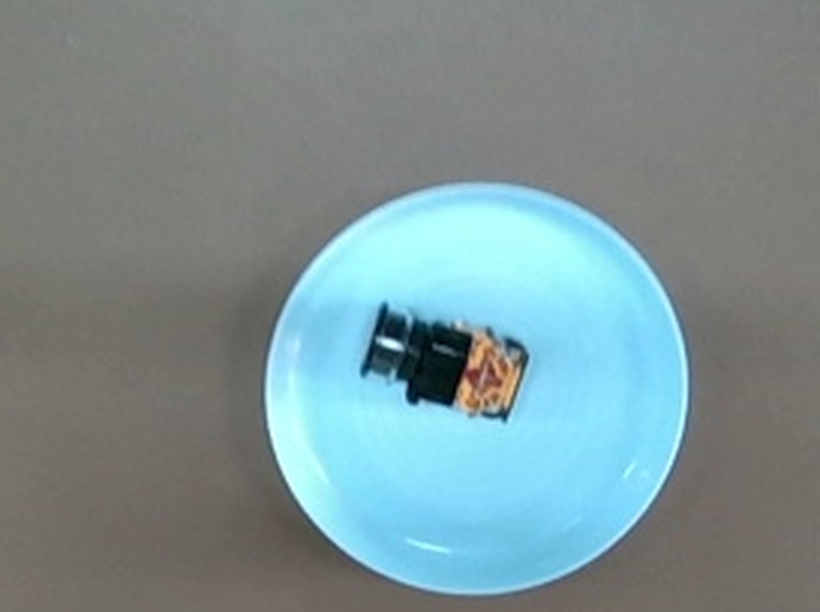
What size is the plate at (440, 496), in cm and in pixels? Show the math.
Actual size ~ 18.4 cm
Opposite edges: (265, 388), (686, 388)
Size in pixels = 686 - 265 = 421 px
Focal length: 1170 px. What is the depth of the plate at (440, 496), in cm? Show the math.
Distance from the camera = focal length * actual size / size in pixels = 1170 * 18.4 / 421 = 51.1 cm
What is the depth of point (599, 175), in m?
0.50
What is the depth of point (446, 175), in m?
0.50
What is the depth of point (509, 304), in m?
0.51
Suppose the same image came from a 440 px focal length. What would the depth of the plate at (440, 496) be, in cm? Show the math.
Distance from the camera = focal length * actual size / size in pixels = 440 * 18.4 / 421 = 19.2 cm
